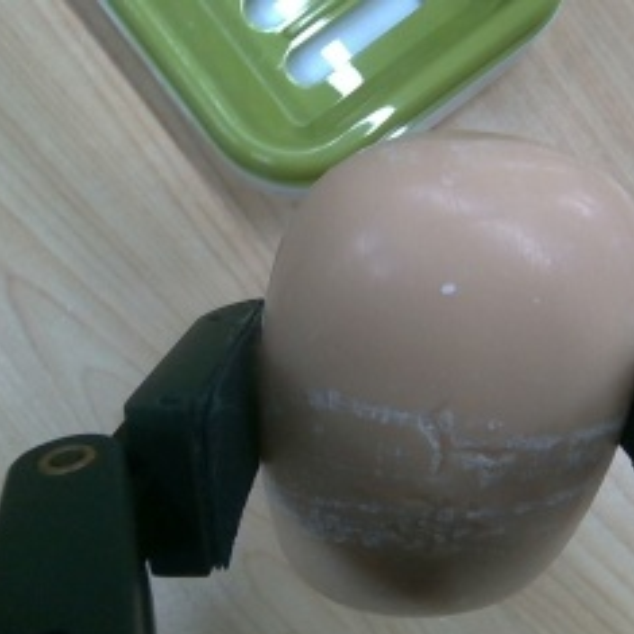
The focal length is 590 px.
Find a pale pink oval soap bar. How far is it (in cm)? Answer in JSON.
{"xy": [451, 346], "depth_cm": 7.4}
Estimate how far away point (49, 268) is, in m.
0.154
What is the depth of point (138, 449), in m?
0.068
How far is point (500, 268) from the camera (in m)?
0.073
